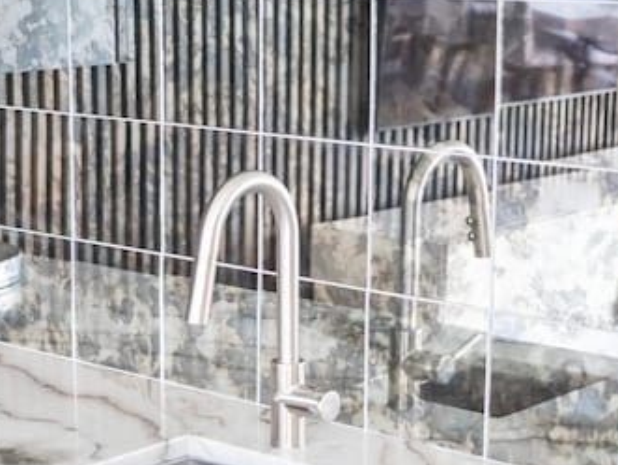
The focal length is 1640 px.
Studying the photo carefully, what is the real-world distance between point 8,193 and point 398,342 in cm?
80

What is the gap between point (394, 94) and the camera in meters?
2.04

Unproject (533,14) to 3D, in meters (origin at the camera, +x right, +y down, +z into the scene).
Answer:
(0.26, -0.25, 1.90)

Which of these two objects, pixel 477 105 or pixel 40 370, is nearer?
pixel 477 105

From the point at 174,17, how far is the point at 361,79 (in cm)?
35

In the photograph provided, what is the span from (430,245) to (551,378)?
0.23 metres

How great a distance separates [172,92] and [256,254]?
0.87ft

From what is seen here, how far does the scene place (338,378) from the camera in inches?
84.2

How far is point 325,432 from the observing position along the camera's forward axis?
2.11 metres

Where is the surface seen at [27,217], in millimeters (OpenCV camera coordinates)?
(-441, -24, 2551)

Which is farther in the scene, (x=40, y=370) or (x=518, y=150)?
(x=40, y=370)

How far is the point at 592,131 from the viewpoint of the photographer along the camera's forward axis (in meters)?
1.85

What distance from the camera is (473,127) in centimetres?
197

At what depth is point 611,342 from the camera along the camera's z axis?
6.13 feet

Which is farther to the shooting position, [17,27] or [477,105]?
[17,27]

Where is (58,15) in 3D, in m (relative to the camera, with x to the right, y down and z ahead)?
(-0.37, -0.32, 2.43)

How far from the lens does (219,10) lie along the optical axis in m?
2.22

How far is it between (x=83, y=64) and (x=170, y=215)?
0.27 m

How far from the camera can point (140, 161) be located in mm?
2364

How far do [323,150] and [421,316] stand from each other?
0.83 feet

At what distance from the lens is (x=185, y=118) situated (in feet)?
7.53
